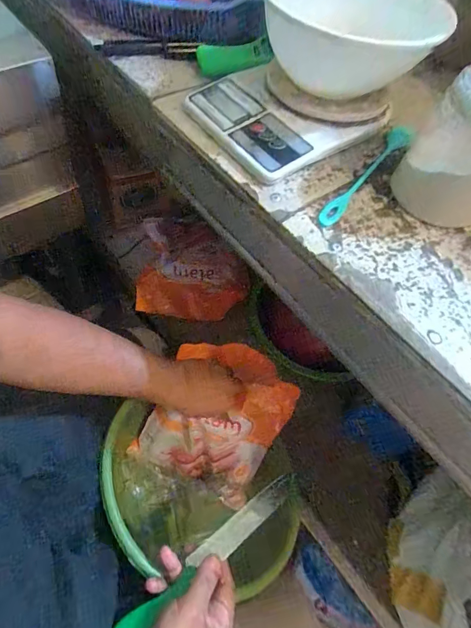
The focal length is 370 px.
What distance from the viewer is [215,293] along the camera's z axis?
71.2cm

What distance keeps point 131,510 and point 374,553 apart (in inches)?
13.76

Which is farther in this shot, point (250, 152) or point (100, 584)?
point (100, 584)

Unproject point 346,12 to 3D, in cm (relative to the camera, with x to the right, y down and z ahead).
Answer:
(10.1, -28.2, 34.5)

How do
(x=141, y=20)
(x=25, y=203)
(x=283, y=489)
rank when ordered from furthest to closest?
1. (x=283, y=489)
2. (x=25, y=203)
3. (x=141, y=20)

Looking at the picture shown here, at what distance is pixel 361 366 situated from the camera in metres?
0.36

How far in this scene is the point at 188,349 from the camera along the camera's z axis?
1.751 ft

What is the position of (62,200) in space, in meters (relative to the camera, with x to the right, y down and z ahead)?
(-0.309, -0.203, 0.604)

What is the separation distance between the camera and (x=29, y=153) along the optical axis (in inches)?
19.74

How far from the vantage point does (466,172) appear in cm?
32.2

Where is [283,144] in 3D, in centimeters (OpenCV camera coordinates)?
(4.4, -16.7, 36.1)

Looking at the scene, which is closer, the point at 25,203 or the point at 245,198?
the point at 245,198

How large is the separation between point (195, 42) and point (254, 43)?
0.240 feet

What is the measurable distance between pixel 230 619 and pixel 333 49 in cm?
53.9

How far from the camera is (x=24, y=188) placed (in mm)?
540

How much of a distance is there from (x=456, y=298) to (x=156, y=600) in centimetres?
41.1

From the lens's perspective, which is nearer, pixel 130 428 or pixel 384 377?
pixel 384 377

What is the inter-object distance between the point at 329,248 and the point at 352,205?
62mm

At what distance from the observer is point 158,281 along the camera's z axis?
2.255 feet

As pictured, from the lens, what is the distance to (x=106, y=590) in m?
0.40

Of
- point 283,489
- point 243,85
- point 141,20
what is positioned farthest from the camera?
point 283,489

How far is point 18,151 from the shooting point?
0.49 m

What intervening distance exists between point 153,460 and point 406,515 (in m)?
0.37
